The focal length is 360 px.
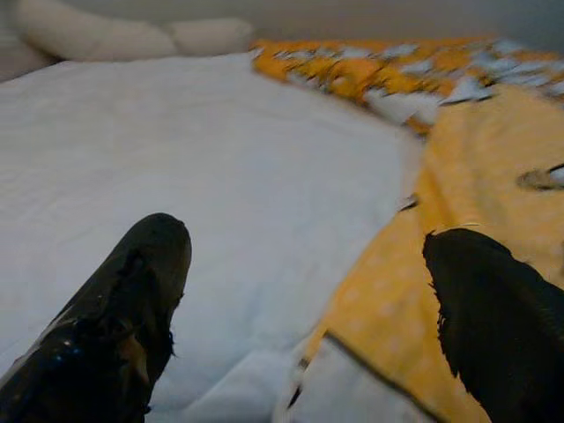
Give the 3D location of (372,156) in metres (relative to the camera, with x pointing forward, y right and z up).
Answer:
(0.548, 0.144, 0.079)

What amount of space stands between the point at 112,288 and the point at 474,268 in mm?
76

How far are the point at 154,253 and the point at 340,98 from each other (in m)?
0.752

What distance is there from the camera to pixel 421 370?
277mm

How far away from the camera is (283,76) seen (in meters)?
0.908

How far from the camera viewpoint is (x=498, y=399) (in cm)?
7.0

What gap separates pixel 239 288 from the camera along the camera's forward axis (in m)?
0.345

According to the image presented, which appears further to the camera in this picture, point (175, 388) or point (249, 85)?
point (249, 85)

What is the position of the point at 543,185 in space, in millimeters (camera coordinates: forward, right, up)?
(397, 297, 25)

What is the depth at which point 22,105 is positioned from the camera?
0.843 m

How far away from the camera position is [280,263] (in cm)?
36.5

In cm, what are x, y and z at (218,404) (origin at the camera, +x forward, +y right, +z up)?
(30.0, -5.0, -16.5)

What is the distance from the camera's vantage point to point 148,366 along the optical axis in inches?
2.78

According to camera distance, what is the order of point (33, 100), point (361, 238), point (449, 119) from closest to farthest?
1. point (361, 238)
2. point (449, 119)
3. point (33, 100)

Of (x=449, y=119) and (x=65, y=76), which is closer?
(x=449, y=119)

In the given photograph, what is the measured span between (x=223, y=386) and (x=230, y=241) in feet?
0.489

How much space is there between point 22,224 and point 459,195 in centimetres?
50.7

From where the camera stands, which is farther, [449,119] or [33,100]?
[33,100]

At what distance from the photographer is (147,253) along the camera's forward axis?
78 mm

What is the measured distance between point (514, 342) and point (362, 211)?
36.6 cm

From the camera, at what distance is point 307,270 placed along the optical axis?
355 mm

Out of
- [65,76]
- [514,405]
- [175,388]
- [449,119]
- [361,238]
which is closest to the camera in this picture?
[514,405]

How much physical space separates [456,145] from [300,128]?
283 mm
